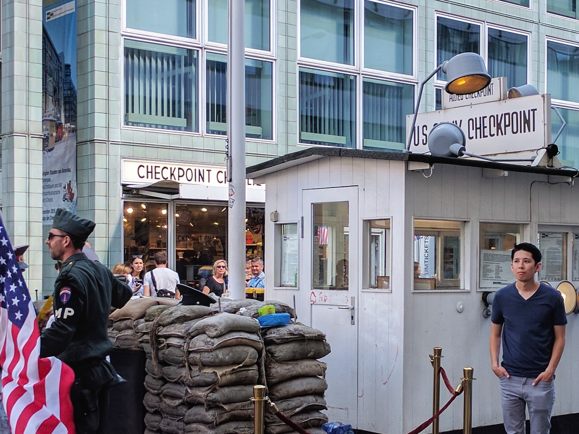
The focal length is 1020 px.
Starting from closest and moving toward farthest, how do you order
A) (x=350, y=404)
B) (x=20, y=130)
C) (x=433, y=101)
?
(x=350, y=404)
(x=20, y=130)
(x=433, y=101)

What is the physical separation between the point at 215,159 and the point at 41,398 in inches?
565

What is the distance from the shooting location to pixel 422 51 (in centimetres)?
2338

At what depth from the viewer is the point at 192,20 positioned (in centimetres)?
2043

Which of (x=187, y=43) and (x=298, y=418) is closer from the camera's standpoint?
(x=298, y=418)

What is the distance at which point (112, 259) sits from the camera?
19211 mm

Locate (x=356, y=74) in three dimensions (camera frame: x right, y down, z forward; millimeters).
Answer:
(1490, -3092, 22423)

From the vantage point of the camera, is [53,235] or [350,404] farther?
[350,404]

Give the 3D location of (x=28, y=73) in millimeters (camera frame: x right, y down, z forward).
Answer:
(-4643, -2567, 19221)

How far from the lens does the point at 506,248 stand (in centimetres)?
891

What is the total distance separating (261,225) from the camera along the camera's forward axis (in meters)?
21.3

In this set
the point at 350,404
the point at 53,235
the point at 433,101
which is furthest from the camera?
the point at 433,101

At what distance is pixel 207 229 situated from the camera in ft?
68.4

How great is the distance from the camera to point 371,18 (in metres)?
22.8

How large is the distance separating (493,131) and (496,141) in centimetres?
11

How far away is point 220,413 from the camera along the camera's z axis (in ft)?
21.6

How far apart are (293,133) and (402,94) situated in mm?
3338

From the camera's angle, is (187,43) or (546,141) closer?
(546,141)

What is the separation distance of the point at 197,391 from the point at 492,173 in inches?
139

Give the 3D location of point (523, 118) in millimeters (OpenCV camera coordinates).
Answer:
(2177, -921, 9374)

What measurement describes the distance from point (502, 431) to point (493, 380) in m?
0.53

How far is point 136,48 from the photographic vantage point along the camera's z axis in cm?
1973

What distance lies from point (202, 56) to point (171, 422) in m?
14.3
